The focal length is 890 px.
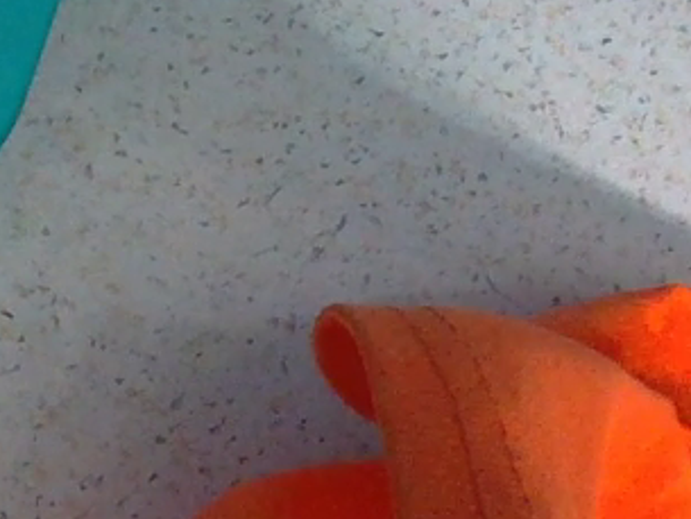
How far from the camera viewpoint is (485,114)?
1.005ft

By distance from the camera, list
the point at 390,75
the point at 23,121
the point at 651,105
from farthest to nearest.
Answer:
the point at 651,105
the point at 390,75
the point at 23,121

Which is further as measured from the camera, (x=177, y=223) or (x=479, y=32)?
(x=479, y=32)

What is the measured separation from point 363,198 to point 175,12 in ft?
0.258

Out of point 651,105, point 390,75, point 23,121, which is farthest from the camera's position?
point 651,105

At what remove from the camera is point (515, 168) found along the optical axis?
309mm

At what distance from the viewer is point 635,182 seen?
32.6 centimetres

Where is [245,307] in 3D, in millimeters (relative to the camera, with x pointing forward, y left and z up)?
(273, 30, -15)

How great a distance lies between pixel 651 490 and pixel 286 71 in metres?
0.175

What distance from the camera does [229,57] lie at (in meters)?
0.277

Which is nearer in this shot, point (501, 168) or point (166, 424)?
point (166, 424)

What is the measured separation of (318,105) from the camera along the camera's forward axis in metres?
0.286

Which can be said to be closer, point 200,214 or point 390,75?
point 200,214

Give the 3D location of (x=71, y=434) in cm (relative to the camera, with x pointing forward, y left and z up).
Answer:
(25.4, 7.8, -5.0)

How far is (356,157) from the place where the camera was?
11.37 inches

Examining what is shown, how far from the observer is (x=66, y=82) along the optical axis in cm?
26.0

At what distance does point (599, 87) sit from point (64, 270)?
19.6 cm

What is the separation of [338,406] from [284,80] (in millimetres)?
104

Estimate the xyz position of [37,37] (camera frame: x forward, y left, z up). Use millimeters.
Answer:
(160, 53, 38)

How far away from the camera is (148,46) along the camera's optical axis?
26.9cm

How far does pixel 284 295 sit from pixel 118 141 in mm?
66

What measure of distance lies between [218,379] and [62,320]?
1.88 inches

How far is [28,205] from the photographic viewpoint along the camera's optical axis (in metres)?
0.254
